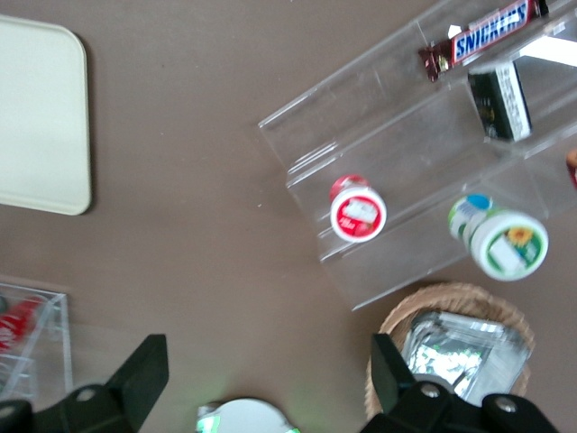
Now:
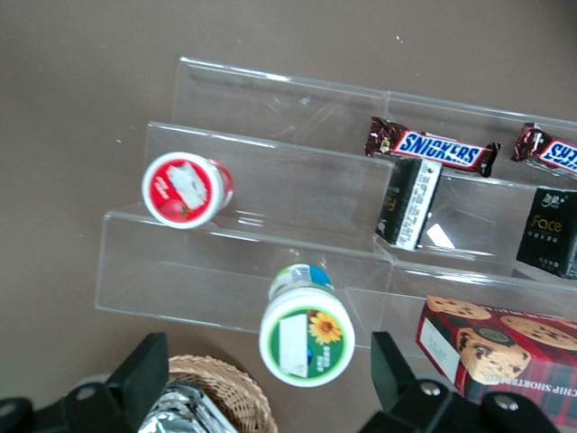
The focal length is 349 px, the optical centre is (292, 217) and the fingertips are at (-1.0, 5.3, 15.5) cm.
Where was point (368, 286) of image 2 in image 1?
[514, 180]
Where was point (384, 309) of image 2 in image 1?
[537, 186]
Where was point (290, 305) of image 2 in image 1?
[488, 238]
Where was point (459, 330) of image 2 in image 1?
out of view
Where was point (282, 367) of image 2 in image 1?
[507, 273]
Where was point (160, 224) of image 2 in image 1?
[359, 243]
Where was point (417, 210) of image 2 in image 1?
[515, 105]
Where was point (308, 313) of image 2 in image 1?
[503, 235]
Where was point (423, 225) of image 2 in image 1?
[526, 110]
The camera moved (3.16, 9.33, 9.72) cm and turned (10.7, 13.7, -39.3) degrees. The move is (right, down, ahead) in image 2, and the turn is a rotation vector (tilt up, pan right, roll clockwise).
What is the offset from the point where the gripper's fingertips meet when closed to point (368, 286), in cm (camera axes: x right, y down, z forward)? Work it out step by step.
Match in image 1: (514, 180)
Lens distortion: small
Corrected for the turn = (514, 180) rotated by (-10.7, -13.7, 39.3) degrees = (376, 353)
Parallax in y = 353 - 286 = 67 px
Pixels from centre = 353 - 217 = 136 px
Depth = (focal length · move down - pixels from centre · move ahead) / parallax = (349 · 9.33 - 136 · 9.72) / 67 = (3256.17 - 1321.92) / 67 = 1934.25 / 67 = 28.9 cm
Right of the camera = (x - centre x) · depth / focal length = (368 - 292) · 28.9 / 349 = 6.3 cm
Down from the camera = (y - centre y) · depth / focal length = (286 - 217) · 28.9 / 349 = 5.7 cm
From the fingertips = (right, down, depth) - fingertips = (6.3, 5.7, 28.9) - (-1.0, 5.3, 15.5) = (7.3, 0.4, 13.4) cm
Would closing now pinch that exact spot? no
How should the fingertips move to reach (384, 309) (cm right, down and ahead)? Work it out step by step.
Match in image 1: (537, 186)
Lens distortion: small
Corrected for the turn = (537, 186) rotated by (-10.7, -13.7, 39.3) degrees = (388, 370)
Parallax in y = 370 - 309 = 61 px
Pixels from centre = 370 - 217 = 153 px
Depth = (focal length · move down - pixels from centre · move ahead) / parallax = (349 · 9.33 - 153 · 9.72) / 61 = (3256.17 - 1487.16) / 61 = 1769.01 / 61 = 29.0 cm
Right of the camera ≈ 7.7 cm
Down from the camera ≈ 7.8 cm
From the fingertips = (right, down, depth) - fingertips = (7.7, 7.8, 29.0) - (-1.0, 5.3, 15.5) = (8.7, 2.5, 13.5) cm
Would closing now pinch that exact spot? no
